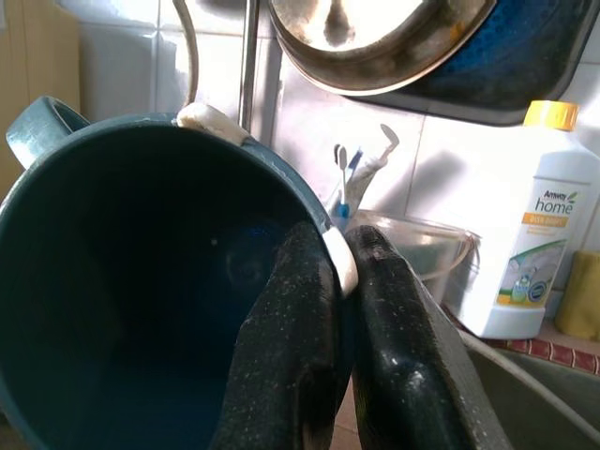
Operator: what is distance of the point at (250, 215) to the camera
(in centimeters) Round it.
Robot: Around 15 centimeters.
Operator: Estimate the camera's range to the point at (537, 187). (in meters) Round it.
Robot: Around 0.34 meters.
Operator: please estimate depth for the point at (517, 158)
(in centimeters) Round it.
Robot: Around 35 centimeters.
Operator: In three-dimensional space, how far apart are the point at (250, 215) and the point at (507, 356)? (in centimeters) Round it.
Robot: Around 35 centimeters.
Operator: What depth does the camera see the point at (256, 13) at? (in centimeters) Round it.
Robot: Around 46 centimeters.
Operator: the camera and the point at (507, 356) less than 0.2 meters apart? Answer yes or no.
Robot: No.
